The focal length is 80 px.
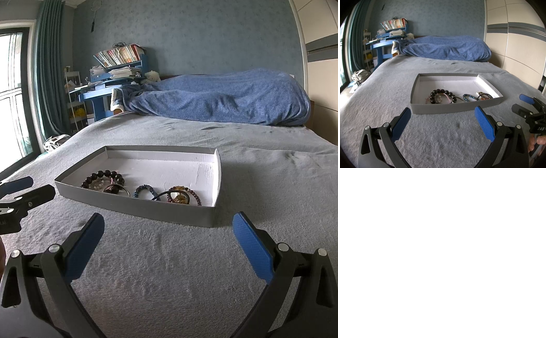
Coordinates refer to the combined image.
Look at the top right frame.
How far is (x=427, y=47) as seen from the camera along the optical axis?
941mm

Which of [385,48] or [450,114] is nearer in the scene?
[450,114]

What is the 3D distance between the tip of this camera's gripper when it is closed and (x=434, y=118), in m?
0.071

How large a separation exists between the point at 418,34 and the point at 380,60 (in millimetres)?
1074

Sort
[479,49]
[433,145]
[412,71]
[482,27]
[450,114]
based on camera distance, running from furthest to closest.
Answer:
[482,27] → [479,49] → [412,71] → [450,114] → [433,145]

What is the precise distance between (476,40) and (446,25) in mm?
880

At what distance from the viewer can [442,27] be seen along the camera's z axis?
143.5 cm

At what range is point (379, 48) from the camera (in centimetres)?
123.0

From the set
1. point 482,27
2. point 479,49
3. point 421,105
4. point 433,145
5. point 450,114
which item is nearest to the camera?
point 433,145

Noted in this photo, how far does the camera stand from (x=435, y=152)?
0.347ft

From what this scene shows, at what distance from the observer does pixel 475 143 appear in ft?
0.395

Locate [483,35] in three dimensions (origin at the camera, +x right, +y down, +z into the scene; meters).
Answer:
(1.092, -1.348, 1.607)

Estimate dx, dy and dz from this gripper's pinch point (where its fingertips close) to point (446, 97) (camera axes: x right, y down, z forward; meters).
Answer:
(0.011, 0.004, 0.124)

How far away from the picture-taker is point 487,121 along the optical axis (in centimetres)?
7.2

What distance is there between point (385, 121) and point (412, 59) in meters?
0.748

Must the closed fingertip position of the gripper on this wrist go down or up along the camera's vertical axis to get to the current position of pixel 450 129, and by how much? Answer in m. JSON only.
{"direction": "down", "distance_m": 0.062}

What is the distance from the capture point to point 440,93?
26.0cm

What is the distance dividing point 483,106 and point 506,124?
0.317ft

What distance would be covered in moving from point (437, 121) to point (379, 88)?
275mm

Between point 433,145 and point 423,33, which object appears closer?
point 433,145

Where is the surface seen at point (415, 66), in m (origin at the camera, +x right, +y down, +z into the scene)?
(-0.206, -0.142, 0.553)

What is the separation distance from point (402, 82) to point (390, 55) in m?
1.582

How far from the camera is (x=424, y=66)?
55.7 cm

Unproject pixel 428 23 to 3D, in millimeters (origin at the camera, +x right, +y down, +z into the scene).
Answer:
(-316, -1347, 1344)

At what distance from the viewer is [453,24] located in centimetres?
141.8

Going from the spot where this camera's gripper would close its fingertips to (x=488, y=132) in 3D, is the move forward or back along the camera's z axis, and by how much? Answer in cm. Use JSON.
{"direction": "back", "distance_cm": 6.8}

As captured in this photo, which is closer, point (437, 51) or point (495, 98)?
point (495, 98)
